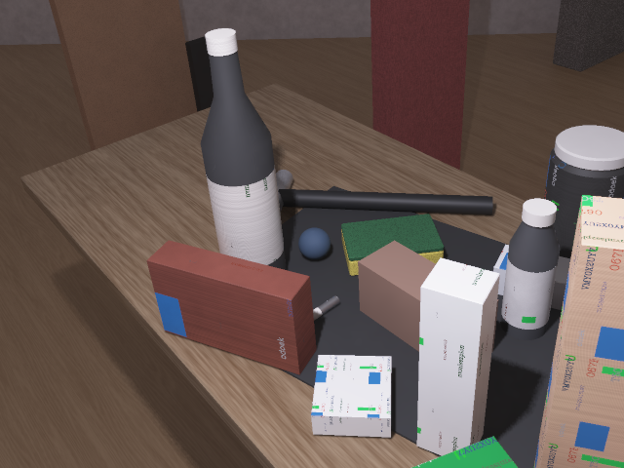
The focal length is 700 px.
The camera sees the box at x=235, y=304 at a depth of 69.5 cm.
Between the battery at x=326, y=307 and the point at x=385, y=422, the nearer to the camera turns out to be the point at x=385, y=422.
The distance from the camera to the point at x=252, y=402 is 69.0 cm.
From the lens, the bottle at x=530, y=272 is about 68.2 cm away.
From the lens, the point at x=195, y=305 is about 72.6 cm away.
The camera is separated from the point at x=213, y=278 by 68.9 cm.
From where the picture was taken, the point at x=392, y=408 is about 66.9 cm away.
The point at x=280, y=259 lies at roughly 81.6 cm from the camera.
